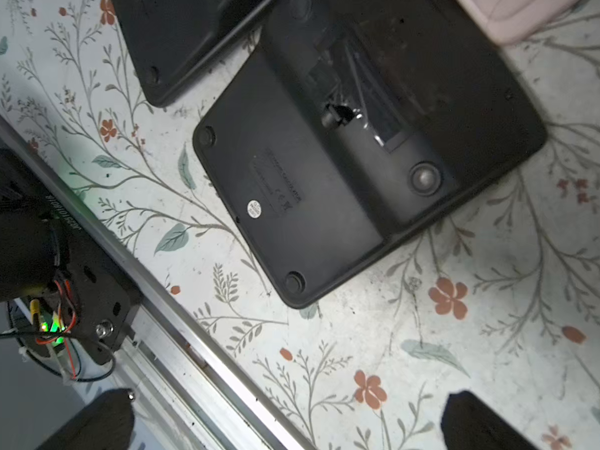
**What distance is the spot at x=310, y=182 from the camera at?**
16.4 cm

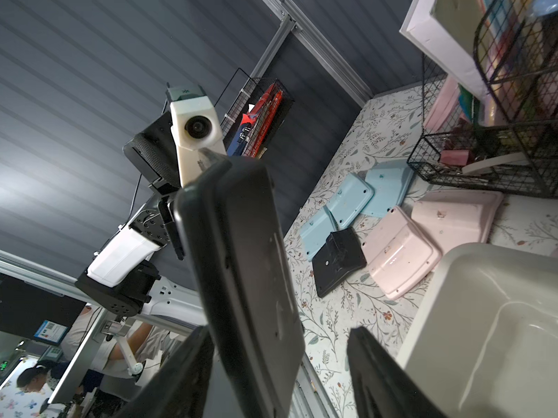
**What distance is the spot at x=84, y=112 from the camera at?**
65.8 cm

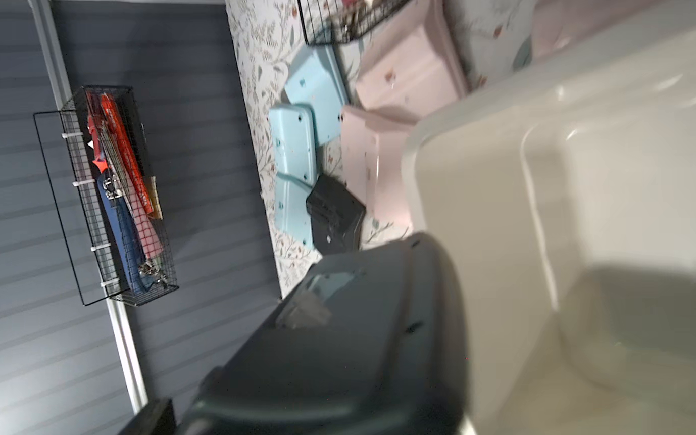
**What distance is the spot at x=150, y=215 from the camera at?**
60.2 cm

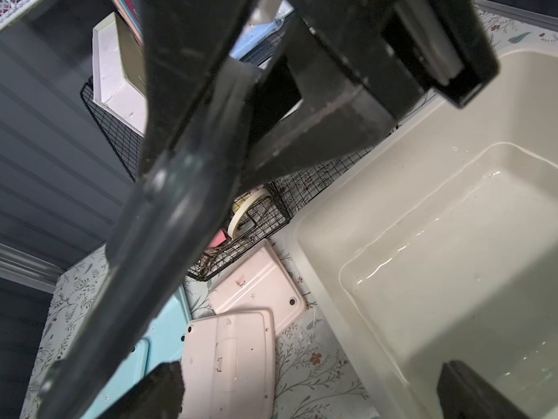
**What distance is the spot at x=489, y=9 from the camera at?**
50.8 cm

